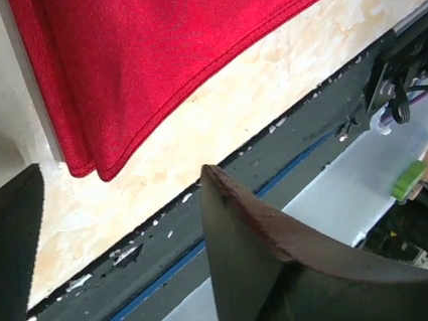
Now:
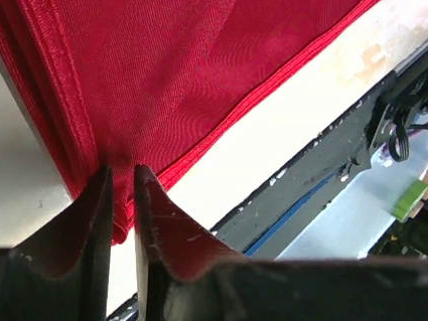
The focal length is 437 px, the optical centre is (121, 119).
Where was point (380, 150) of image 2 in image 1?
[379, 114]
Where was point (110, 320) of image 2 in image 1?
[112, 252]
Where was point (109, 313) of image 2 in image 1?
[111, 244]
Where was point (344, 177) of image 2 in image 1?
[343, 137]
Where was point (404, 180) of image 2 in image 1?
[403, 158]
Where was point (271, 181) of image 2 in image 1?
[270, 128]
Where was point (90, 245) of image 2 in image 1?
on the gripper
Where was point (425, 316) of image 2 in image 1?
on the gripper
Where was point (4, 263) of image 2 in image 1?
on the gripper
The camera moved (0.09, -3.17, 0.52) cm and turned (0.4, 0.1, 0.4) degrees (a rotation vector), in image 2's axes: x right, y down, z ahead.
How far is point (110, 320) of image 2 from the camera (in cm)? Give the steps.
In image 1: (112, 252)
Lens distortion: small
Without the rotation = (112, 252) rotated by (-0.4, -0.1, -0.4) degrees = (112, 255)
Shift in y = 255 - 320 = -65 px
Pixels from centre = 255 - 119 = 136 px
Depth = (focal length * move down - pixels from centre * move ahead) / shift = (437 * (-3.17) - 136 * 0.52) / (-65) = (-1385.29 - 70.72) / (-65) = -1456.01 / (-65) = 22.4 cm
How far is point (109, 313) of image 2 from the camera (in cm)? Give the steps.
In image 1: (111, 244)
Lens distortion: small
Without the rotation = (111, 244) rotated by (-0.4, -0.1, -0.4) degrees = (111, 247)
Shift in y = 247 - 313 = -66 px
Pixels from centre = 247 - 119 = 128 px
Depth = (focal length * move down - pixels from centre * move ahead) / shift = (437 * (-3.17) - 128 * 0.52) / (-66) = (-1385.29 - 66.56) / (-66) = -1451.85 / (-66) = 22.0 cm
